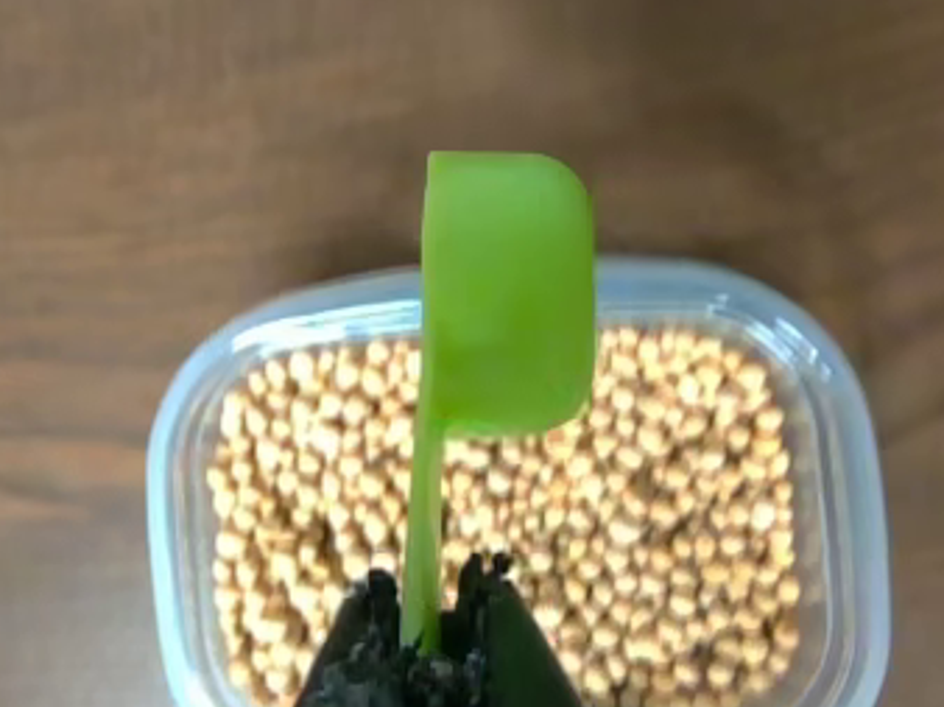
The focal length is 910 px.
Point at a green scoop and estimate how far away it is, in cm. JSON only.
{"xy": [504, 297], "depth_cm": 11.3}
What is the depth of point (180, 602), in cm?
20.8
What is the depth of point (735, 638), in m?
0.211
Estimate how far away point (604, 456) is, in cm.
22.6
